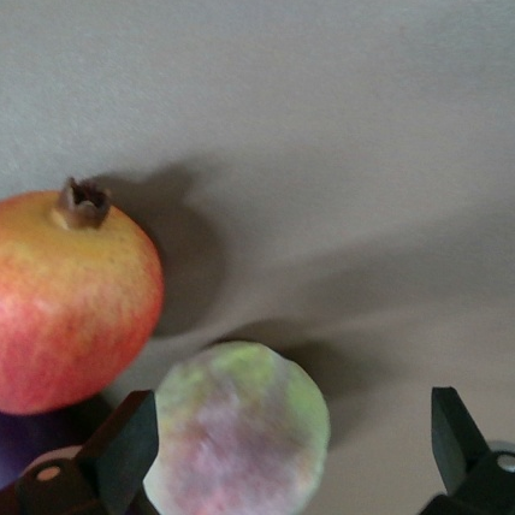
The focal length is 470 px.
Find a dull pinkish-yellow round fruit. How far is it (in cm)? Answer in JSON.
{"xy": [51, 277], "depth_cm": 14.1}
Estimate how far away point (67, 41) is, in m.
0.178
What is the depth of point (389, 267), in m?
0.204
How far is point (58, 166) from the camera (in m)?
0.192
